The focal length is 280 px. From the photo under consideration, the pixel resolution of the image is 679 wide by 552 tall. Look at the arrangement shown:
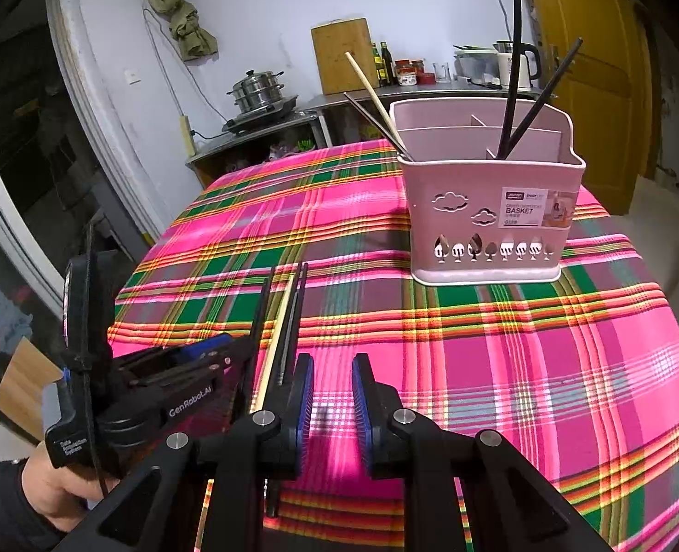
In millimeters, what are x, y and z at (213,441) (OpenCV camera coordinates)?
(-36, 47, 65)

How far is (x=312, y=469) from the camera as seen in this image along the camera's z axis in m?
0.149

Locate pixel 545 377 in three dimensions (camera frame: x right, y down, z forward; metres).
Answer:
(0.145, 0.068, 0.149)

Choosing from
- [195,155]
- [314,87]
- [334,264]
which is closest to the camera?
[334,264]

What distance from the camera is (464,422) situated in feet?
0.488

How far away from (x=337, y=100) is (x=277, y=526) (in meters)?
1.390

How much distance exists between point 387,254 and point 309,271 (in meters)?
0.081

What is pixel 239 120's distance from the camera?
1.171 metres

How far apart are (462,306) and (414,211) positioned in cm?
8.4

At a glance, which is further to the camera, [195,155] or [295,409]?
[195,155]

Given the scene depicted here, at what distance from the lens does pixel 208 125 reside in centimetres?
139.2

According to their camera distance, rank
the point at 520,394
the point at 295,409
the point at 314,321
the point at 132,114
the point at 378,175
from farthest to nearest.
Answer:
the point at 132,114, the point at 378,175, the point at 314,321, the point at 520,394, the point at 295,409

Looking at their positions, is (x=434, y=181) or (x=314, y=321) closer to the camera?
(x=434, y=181)

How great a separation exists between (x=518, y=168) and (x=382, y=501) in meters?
0.225

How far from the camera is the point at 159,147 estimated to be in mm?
1081

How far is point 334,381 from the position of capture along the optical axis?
19.4cm

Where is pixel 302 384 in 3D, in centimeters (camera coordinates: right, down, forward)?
(-1.3, 3.8, 9.5)

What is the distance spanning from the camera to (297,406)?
83mm

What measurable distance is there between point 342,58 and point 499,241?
1.538 m

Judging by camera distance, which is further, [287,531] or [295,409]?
[287,531]

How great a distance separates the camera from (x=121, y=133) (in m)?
0.869

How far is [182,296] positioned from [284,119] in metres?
1.134

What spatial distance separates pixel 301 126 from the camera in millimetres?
1187
